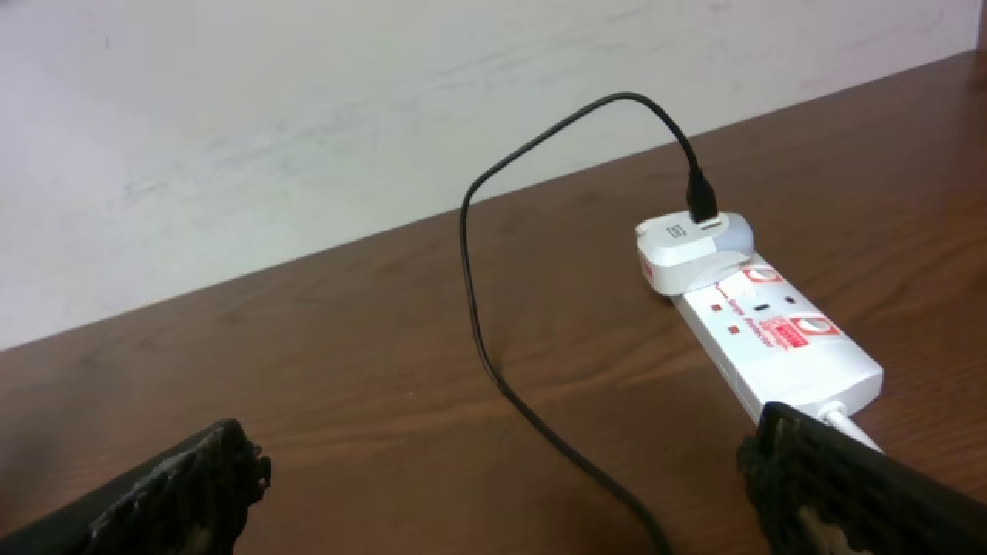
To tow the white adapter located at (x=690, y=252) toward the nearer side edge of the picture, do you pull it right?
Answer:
yes
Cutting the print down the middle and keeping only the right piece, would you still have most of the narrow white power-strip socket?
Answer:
yes
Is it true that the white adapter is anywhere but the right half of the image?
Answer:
no
